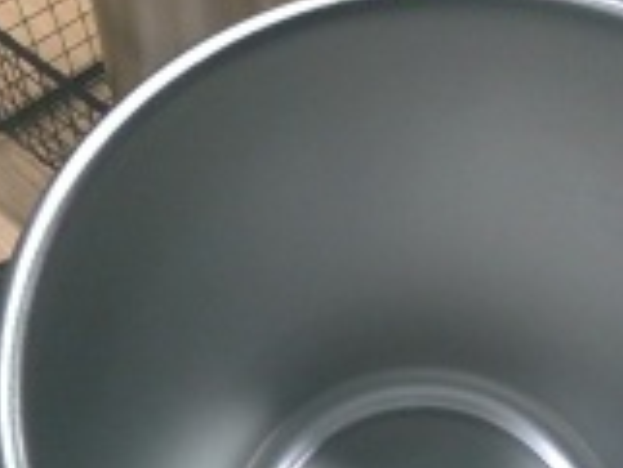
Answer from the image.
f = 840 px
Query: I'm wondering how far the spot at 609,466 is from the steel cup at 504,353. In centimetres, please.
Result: 2.0 cm
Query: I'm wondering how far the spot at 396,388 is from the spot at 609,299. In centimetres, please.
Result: 3.4 cm
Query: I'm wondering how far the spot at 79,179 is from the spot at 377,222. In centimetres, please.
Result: 3.8 cm
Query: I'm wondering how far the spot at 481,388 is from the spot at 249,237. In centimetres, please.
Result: 4.4 cm
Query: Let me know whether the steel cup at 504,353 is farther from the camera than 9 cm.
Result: yep
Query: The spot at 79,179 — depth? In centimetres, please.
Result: 7.6 cm
